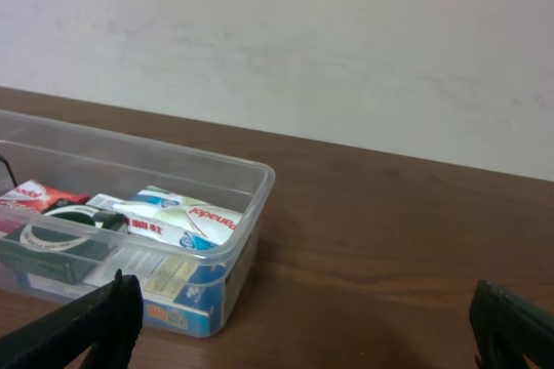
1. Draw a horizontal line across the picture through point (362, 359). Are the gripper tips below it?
No.
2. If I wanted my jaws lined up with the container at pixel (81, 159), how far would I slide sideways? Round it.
24 cm to the left.
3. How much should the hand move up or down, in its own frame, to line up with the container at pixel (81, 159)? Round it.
5 cm down.
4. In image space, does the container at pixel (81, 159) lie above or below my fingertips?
Above.
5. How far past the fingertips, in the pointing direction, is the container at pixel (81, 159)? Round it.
25 cm.
